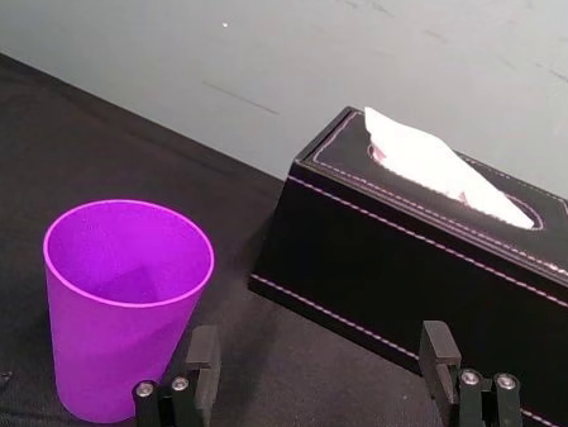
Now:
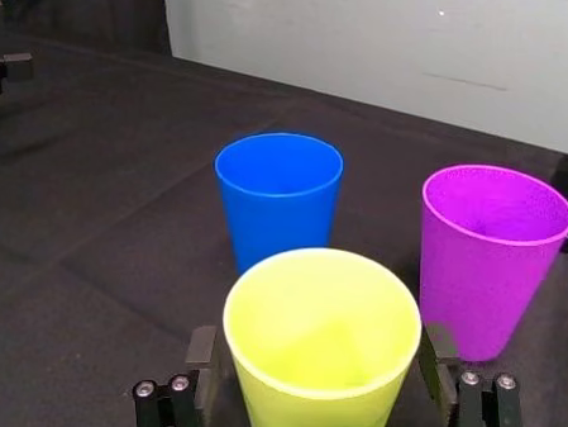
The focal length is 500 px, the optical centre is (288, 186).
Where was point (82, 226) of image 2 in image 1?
out of view
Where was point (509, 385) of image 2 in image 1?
on the gripper
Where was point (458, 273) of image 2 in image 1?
[71, 331]
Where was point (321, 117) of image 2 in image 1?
[52, 111]
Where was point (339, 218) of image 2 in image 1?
[17, 236]
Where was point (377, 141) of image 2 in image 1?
[106, 149]
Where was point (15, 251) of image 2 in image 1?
out of view
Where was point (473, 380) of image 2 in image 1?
on the gripper
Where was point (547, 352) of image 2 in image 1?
hidden
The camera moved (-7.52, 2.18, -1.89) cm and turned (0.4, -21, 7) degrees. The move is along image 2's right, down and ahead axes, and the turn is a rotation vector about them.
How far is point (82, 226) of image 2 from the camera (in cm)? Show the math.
Match in image 1: out of view, so can't triangulate
Depth ≈ 33.6 cm
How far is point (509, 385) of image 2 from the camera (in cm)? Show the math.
Match in image 1: it moves with the camera, so can't triangulate
Depth ≈ 14.9 cm
